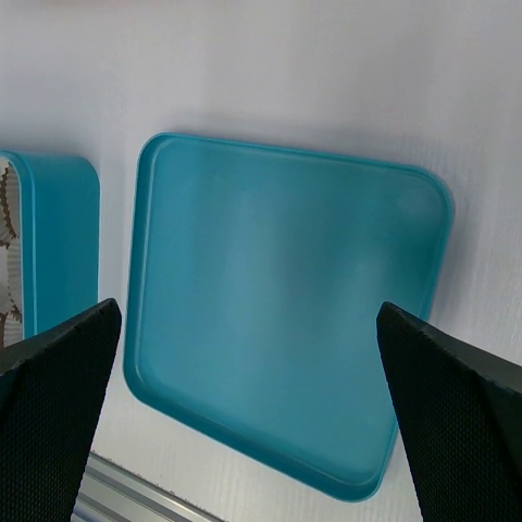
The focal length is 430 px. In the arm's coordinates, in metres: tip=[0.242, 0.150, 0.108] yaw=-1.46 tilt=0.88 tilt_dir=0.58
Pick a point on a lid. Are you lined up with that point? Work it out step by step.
Lid: at (271, 250)
Where the gripper would land, going straight down: (332, 276)
Gap right in the image ~ -0.037 m
Gap up in the image ~ 0.012 m
Image right, in the arm's axes = (cos(yaw), sin(yaw)) = (cos(-1.46), sin(-1.46)) = (0.111, -0.994)
Image up, in the arm's axes = (-sin(yaw), cos(yaw)) = (0.994, 0.111)
Move = gap right * image right + gap up * image up = -0.037 * (0.111, -0.994) + 0.012 * (0.994, 0.111) = (0.008, 0.038) m
New position = tip + move = (0.242, 0.150) + (0.008, 0.038) = (0.250, 0.188) m
Length of the move = sqrt(0.008**2 + 0.038**2) = 0.039 m
Lined up (within 0.02 m)? 0.039 >= 0.02, so no
